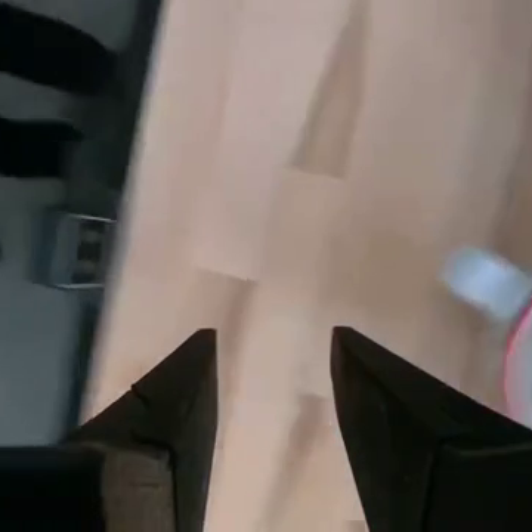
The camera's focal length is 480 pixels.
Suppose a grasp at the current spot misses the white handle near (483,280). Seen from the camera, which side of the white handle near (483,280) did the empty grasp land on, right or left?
left
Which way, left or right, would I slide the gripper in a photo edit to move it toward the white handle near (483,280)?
right
